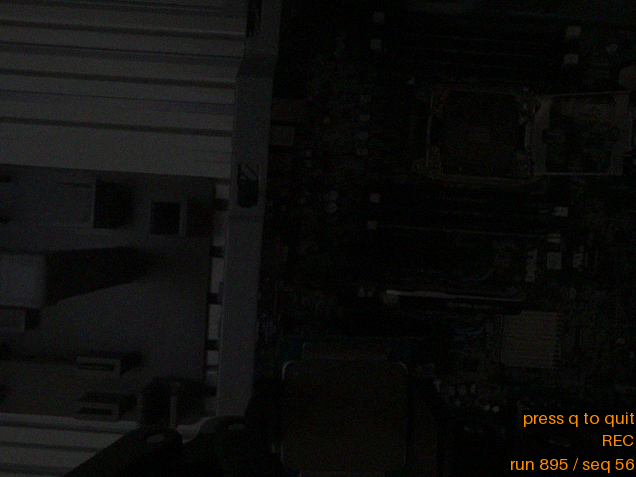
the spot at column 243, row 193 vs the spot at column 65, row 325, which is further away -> Looking at the spot at column 243, row 193 and the spot at column 65, row 325, the one further back is the spot at column 65, row 325.
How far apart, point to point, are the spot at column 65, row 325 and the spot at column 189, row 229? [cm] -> Between the spot at column 65, row 325 and the spot at column 189, row 229, the distance is 13.3 cm.
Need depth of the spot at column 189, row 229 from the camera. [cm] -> Looking through the camera, the spot at column 189, row 229 is about 37.8 cm away.
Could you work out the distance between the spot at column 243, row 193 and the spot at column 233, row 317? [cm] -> The actual distance between the spot at column 243, row 193 and the spot at column 233, row 317 is close to 5.8 cm.
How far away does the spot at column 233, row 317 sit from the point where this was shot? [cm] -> The spot at column 233, row 317 sits 21.2 cm from the camera.
